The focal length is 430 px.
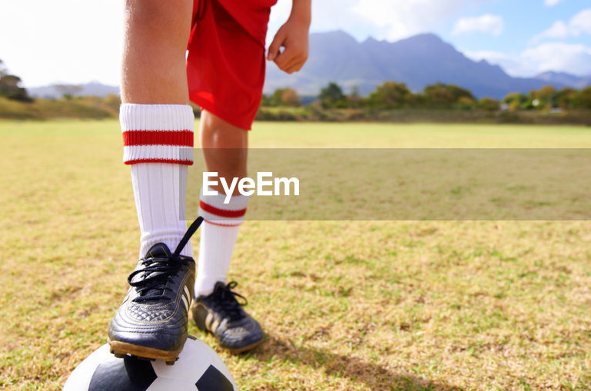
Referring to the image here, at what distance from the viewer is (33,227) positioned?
3531 millimetres

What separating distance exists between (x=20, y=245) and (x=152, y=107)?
2550 millimetres

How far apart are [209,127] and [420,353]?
120 centimetres

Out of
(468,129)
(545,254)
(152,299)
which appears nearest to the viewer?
(152,299)

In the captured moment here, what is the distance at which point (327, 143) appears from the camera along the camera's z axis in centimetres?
1323

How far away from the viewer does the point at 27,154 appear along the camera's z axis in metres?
9.66

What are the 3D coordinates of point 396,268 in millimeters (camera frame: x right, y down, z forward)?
(617, 436, 2544)

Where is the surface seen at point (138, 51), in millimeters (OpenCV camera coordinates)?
(-387, -362, 1091)

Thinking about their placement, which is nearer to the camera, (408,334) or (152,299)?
(152,299)

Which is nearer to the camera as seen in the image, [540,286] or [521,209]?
[540,286]

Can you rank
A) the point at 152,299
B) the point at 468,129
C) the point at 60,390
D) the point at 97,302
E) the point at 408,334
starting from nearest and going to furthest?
1. the point at 152,299
2. the point at 60,390
3. the point at 408,334
4. the point at 97,302
5. the point at 468,129

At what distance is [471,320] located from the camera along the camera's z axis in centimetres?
187

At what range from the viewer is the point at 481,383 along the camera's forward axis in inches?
57.0

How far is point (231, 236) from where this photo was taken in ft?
6.19

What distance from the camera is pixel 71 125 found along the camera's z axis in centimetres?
2922

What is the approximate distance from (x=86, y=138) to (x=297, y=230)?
14.0m

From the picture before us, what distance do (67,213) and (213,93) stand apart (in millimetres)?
3019

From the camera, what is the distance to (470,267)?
2.54 meters

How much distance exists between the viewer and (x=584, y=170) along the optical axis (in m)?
7.25

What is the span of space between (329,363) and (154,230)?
0.84 metres

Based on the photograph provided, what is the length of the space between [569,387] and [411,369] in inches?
21.0

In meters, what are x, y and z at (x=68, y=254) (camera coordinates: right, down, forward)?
(-1.42, 0.37, 2.82)

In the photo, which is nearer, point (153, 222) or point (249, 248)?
point (153, 222)
